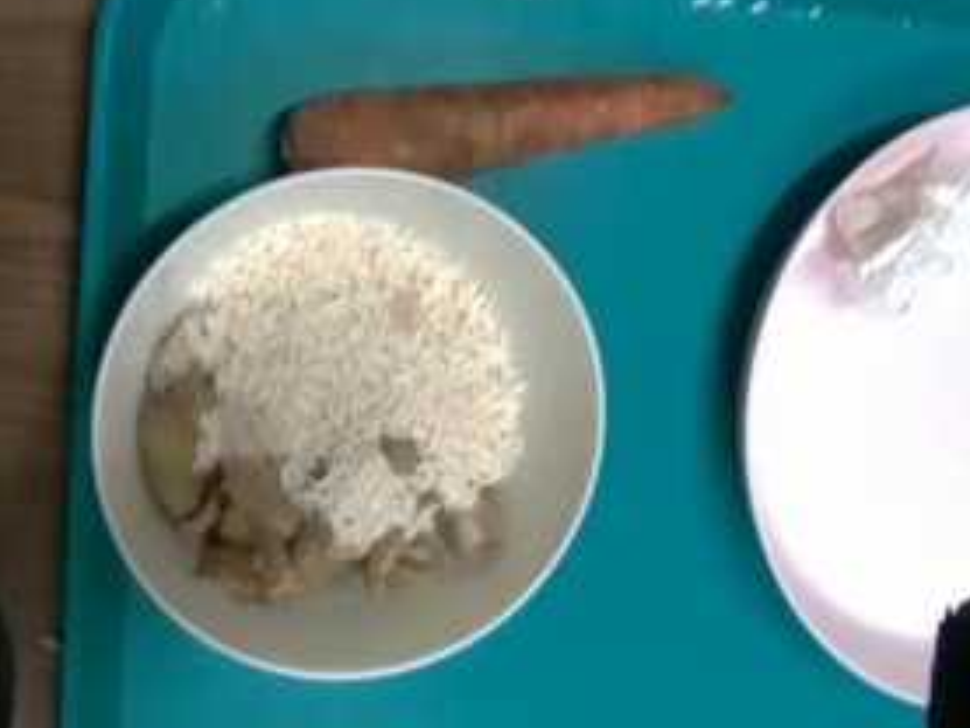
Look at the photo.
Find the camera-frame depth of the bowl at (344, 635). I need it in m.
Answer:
I'd say 0.27 meters.
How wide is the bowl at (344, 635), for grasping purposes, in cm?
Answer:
Probably around 12 centimeters.
